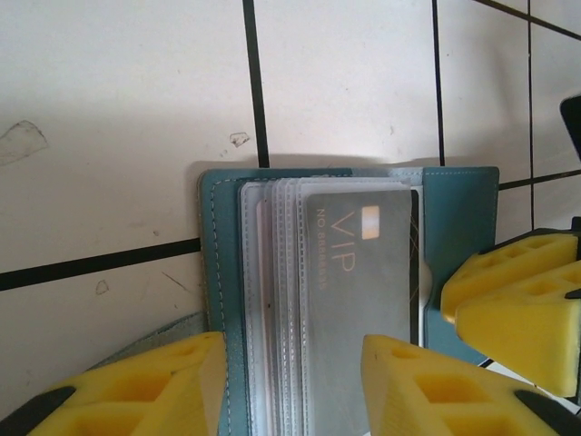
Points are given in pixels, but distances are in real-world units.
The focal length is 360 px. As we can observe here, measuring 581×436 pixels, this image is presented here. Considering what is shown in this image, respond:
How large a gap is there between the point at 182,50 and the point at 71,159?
0.042m

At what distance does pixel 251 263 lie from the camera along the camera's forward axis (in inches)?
4.08

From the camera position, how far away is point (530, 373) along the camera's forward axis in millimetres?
121

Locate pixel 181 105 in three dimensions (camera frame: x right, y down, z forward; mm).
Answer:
(-30, -32, 100)

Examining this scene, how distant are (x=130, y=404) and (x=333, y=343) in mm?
70

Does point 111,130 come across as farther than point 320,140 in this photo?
No

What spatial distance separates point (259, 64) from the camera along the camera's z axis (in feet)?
0.373

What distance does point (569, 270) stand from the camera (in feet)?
0.425

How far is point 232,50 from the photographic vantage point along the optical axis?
0.108 metres

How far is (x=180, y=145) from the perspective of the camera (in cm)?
10.1

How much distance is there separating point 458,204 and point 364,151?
58 millimetres

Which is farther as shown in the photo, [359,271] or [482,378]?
[359,271]

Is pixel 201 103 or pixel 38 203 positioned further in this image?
pixel 201 103

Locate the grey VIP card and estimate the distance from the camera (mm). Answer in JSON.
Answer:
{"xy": [355, 272], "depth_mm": 119}

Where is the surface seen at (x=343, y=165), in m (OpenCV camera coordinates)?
(0.021, -0.021, 0.136)

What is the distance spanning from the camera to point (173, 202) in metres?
0.100

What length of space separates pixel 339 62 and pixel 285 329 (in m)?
0.097

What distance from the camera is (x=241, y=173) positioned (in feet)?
0.354
